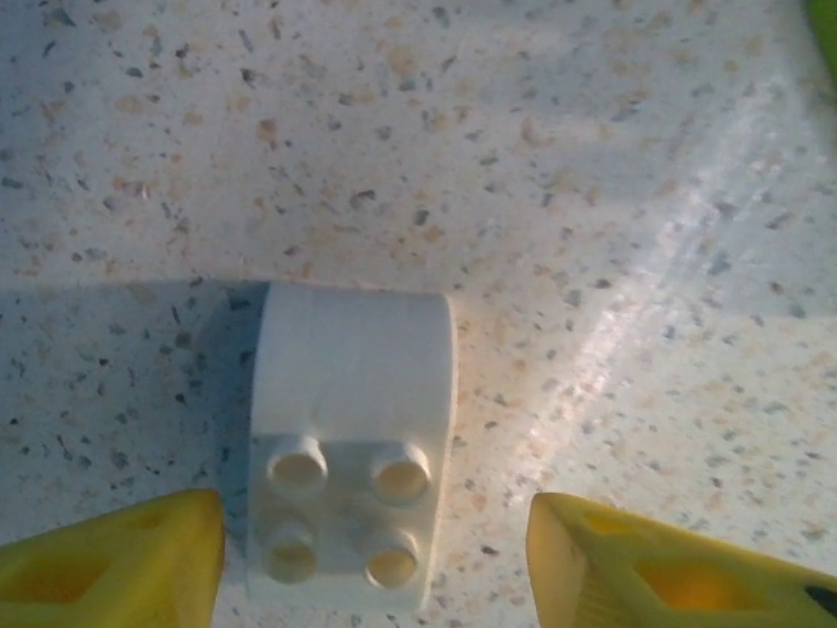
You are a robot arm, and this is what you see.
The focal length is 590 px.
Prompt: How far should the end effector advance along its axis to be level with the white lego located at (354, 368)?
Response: 1.2 cm

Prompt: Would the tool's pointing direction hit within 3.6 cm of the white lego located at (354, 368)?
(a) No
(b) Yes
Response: (b)

